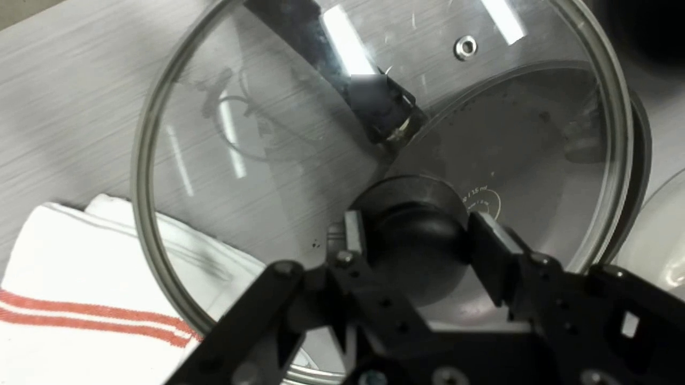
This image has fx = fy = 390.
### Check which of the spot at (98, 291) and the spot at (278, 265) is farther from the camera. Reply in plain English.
Looking at the spot at (98, 291) and the spot at (278, 265), the one further back is the spot at (98, 291).

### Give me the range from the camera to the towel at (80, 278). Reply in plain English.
Measured from the camera, the towel at (80, 278) is 29.1 cm away.

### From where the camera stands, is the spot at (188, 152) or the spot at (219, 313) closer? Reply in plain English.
Out of the spot at (188, 152) and the spot at (219, 313), closest to the camera is the spot at (188, 152).

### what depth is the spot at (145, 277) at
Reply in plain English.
The spot at (145, 277) sits 30.7 cm from the camera.

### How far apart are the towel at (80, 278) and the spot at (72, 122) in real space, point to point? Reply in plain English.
The vector from the towel at (80, 278) to the spot at (72, 122) has a length of 11.6 cm.

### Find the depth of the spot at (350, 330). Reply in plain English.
Measured from the camera, the spot at (350, 330) is 10.7 cm away.

